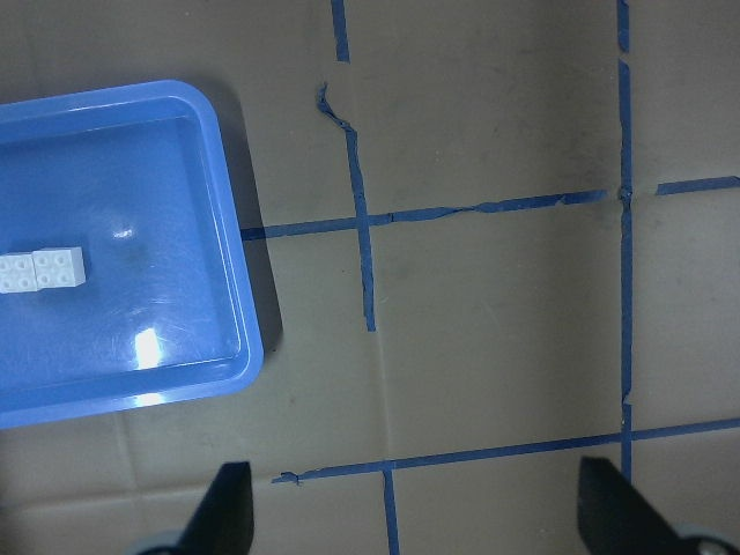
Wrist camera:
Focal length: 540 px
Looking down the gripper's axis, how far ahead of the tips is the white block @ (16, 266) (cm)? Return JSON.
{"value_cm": 29.5}
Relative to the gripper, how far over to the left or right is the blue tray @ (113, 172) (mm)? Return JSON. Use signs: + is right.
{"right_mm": -233}
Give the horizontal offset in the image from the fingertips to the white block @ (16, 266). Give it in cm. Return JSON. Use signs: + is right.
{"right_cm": -31.2}
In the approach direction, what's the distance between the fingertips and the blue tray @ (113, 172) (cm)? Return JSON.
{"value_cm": 31.0}
